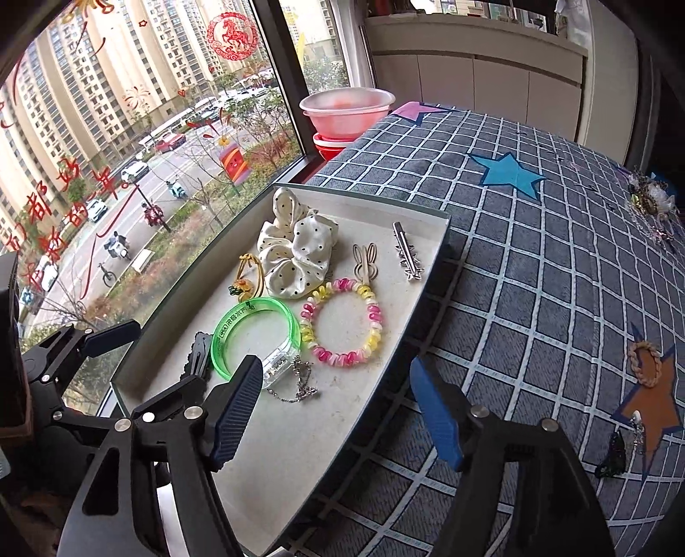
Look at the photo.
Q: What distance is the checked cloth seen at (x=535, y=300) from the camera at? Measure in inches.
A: 6.9 in
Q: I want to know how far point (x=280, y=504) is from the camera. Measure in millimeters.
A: 131 mm
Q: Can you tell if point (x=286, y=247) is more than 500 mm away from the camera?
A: No
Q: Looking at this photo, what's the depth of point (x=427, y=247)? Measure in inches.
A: 9.0 in
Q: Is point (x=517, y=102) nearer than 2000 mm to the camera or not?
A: Yes
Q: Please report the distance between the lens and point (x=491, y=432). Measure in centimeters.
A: 6.2 cm
